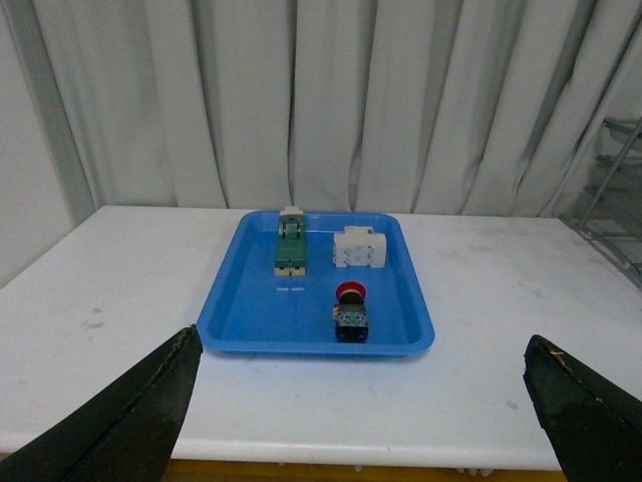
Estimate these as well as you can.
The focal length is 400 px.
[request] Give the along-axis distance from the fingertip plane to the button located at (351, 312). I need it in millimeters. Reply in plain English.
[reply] 286 mm in the pointing direction.
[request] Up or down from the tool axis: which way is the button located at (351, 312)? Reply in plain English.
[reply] You'd move down.
